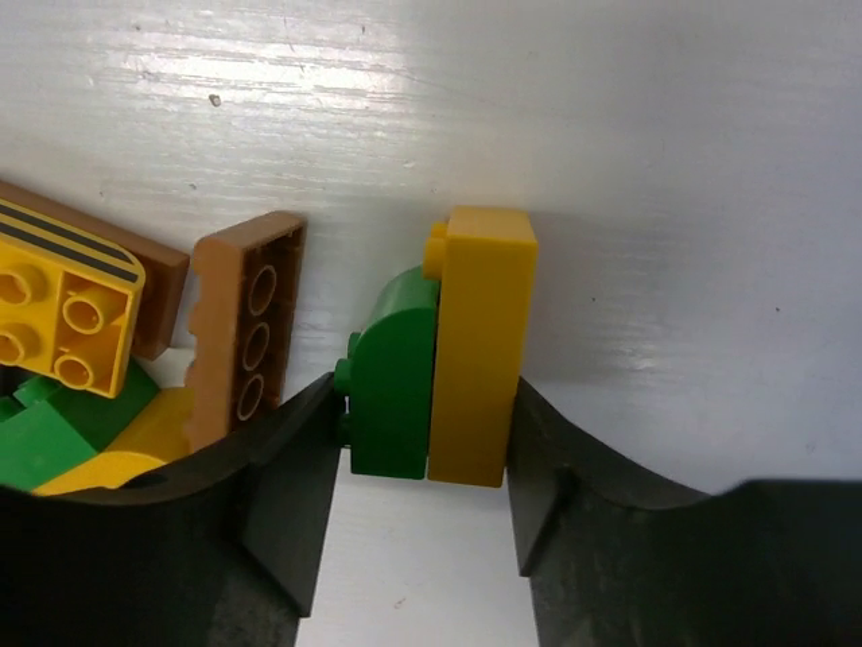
> how much left or right till im lined up with the yellow lego at pixel (70, 283)
Round it.
0.08 m to the left
> Give the straight-line distance between the green lego at pixel (384, 376) and the tool tip. Round it.
0.03 m
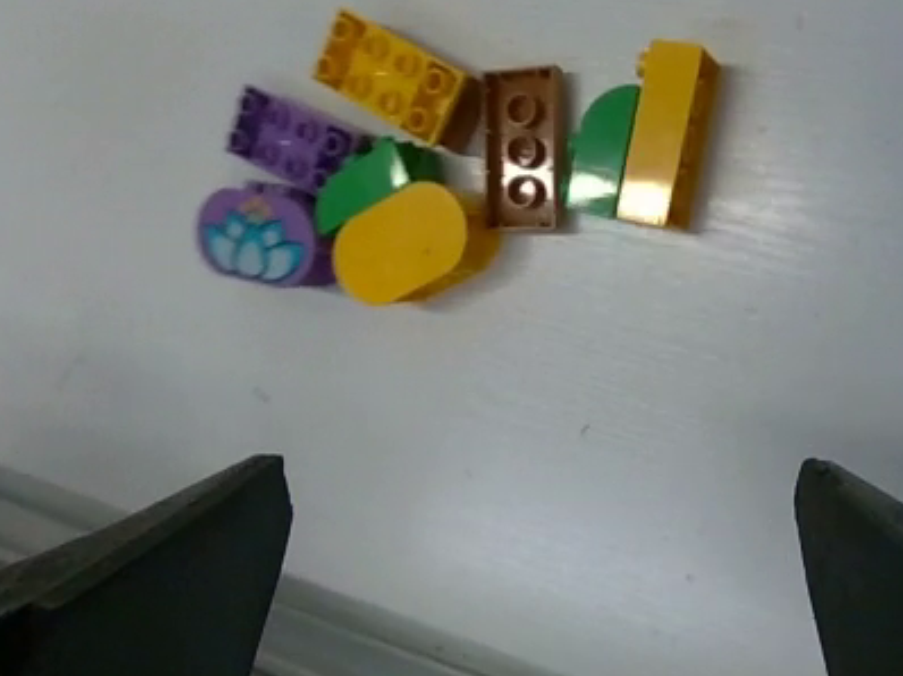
> how much left or right till im lined up with the purple lego at pixel (293, 141)
Round it.
0.12 m to the left
> Give the straight-line distance between the green lego at pixel (602, 141) and the tool tip. Round it.
0.21 m
